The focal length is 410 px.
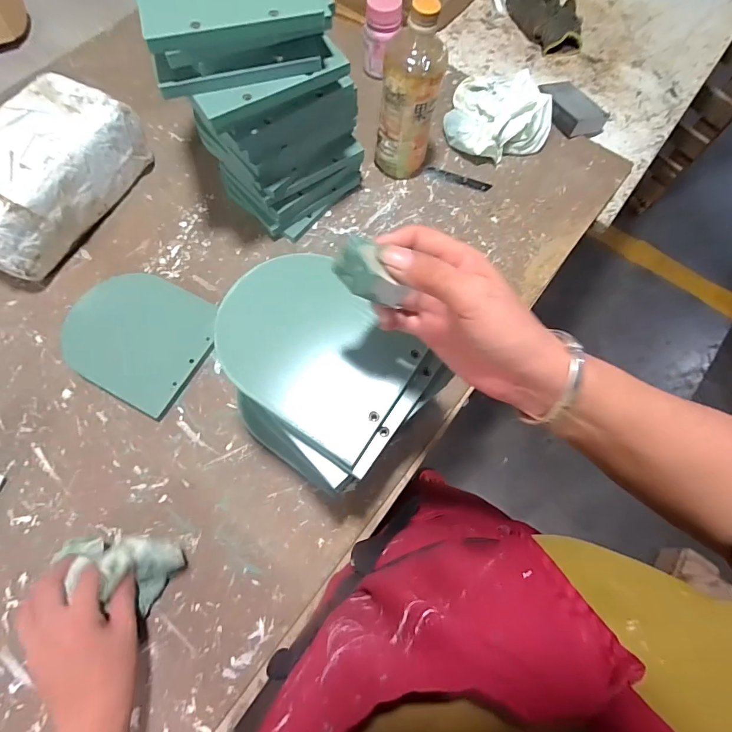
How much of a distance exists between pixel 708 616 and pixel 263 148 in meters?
0.51

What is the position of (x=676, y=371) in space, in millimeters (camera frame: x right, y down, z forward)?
(1140, 21, 1501)

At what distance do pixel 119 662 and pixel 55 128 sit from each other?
0.56 m

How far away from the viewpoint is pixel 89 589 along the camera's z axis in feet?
1.16

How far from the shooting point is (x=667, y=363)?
1502 millimetres

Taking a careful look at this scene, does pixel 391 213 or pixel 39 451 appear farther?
pixel 391 213

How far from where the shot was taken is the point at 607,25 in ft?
2.59

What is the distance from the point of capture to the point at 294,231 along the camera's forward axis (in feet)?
1.82

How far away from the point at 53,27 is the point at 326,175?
2.019ft

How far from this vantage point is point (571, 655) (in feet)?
0.59

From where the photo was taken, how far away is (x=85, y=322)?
19.52 inches

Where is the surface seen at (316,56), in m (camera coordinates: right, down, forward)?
(-0.046, -0.292, 0.387)

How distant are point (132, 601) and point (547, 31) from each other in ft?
3.39

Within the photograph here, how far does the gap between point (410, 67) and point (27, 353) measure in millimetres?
561

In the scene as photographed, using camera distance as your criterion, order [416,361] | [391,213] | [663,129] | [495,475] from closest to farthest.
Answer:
[416,361] < [391,213] < [663,129] < [495,475]

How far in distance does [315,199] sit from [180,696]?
0.57m

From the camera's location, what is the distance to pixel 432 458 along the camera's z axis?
1383mm

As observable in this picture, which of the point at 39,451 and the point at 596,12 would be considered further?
the point at 596,12

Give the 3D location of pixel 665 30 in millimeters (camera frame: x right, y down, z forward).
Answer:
(579, -647, 791)

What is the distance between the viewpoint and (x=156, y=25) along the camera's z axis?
0.33m

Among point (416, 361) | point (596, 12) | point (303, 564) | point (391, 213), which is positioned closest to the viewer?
point (416, 361)

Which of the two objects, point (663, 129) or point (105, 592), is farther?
point (663, 129)

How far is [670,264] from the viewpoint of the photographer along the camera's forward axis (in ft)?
5.39
